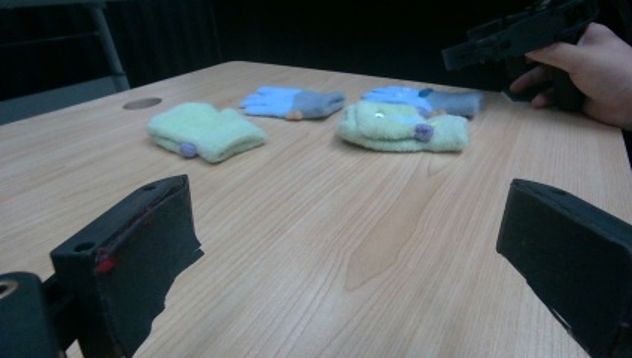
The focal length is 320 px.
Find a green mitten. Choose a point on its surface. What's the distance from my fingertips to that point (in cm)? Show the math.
Where the fingertips would meet: pixel (343, 200), depth: about 11.4 cm
Green mitten: pixel (196, 130), depth: about 30.2 cm
Ahead = object depth - fingertip depth = 30.2 - 11.4 = 18.8 cm
Right of the fingertips: about -12.2 cm
Down from the fingertips: about -5.3 cm
Straight-line distance = sqrt(ahead^2 + right^2 + down^2) = sqrt(18.8^2 + (-12.2)^2 + (-5.3)^2) = 23.0 cm
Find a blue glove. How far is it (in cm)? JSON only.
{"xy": [283, 102], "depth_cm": 38.5}
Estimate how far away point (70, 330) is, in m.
0.058
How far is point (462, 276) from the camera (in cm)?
16.6
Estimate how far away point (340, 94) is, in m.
0.372
